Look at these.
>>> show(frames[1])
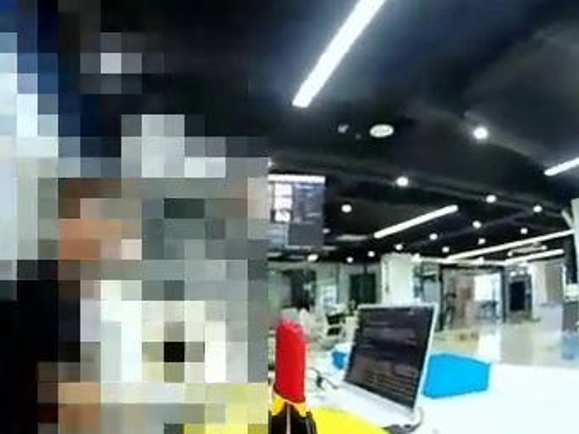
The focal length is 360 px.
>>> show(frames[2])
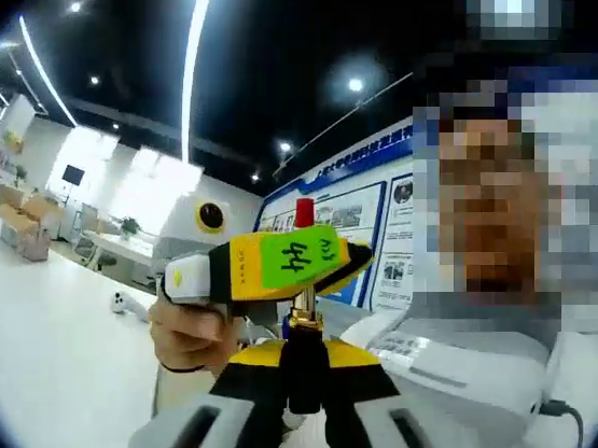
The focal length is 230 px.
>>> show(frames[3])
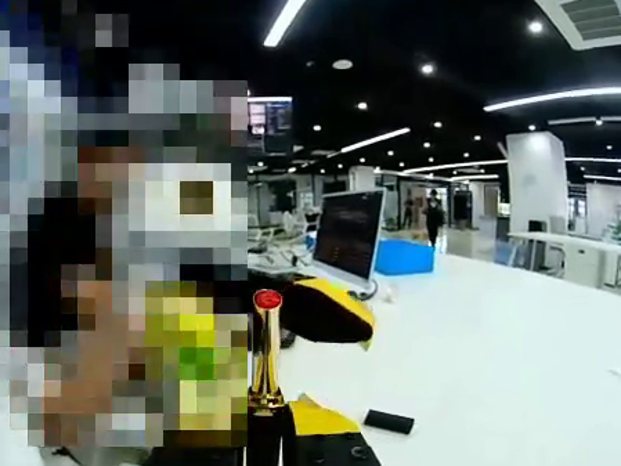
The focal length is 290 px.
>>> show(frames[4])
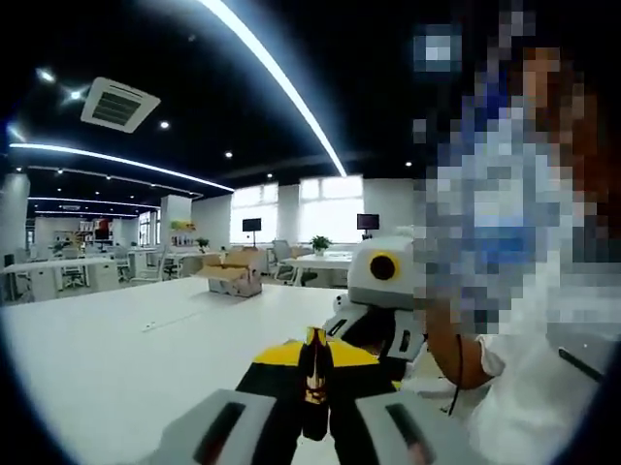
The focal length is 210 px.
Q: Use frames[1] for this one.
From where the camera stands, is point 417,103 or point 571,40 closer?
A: Point 571,40
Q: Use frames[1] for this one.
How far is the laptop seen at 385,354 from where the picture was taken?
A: 0.8 m
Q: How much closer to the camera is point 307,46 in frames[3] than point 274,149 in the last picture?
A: 1.0 m
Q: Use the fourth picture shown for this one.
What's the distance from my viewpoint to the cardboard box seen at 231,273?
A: 0.8 m
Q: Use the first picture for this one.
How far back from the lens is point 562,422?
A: 0.5 m
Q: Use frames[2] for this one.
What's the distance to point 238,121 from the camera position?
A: 3.1 m
